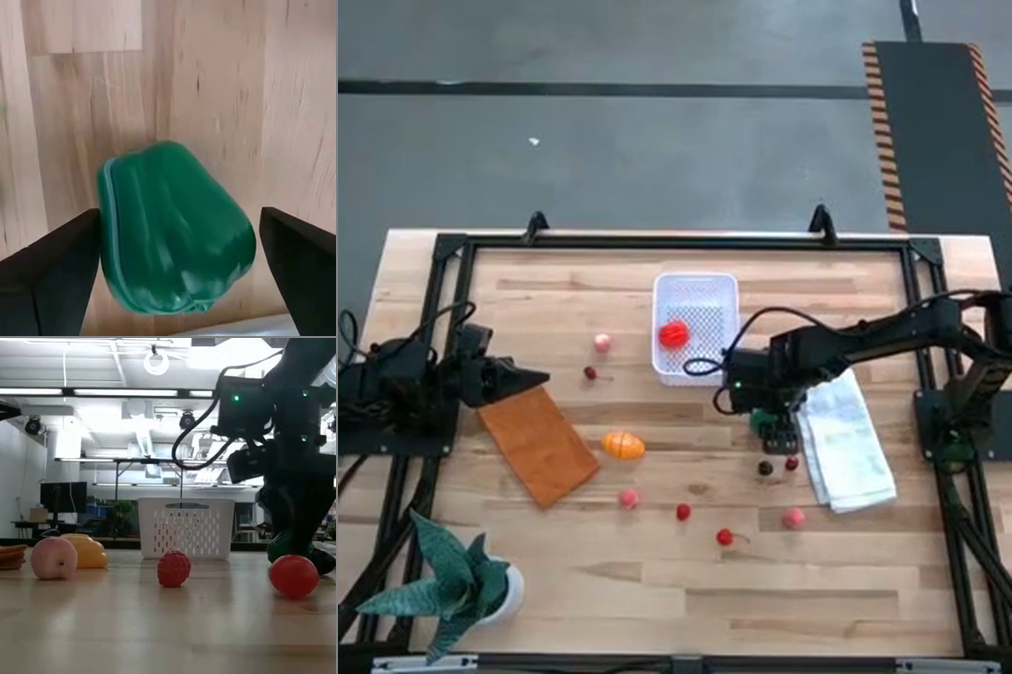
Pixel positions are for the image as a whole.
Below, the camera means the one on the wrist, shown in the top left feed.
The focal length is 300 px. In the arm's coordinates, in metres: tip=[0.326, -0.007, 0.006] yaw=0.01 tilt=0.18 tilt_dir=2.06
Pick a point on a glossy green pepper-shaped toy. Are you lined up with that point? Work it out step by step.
Glossy green pepper-shaped toy: at (172, 229)
Where the gripper would land: (185, 220)
Offset right in the picture ≈ -0.004 m
Offset up in the picture ≈ 0.005 m, after correcting for the viewing angle (in raw pixels, the point is below the landing spot)
Picture right, in the arm's axes = (cos(yaw), sin(yaw)) = (cos(0.01), sin(0.01)) = (1.000, 0.010)
Picture up, in the arm's axes = (-sin(yaw), cos(yaw)) = (-0.010, 1.000)
Move = offset right · picture right + offset up · picture up = -0.004 · (1.000, 0.010) + 0.005 · (-0.010, 1.000) = (-0.004, 0.005) m
Target = tip + move = (0.326, -0.007) + (-0.004, 0.005) = (0.322, -0.002) m
Length of the move = √((-0.004)² + 0.005²) = 0.006 m
Lined up (within 0.02 m)? 0.006 < 0.02, so yes
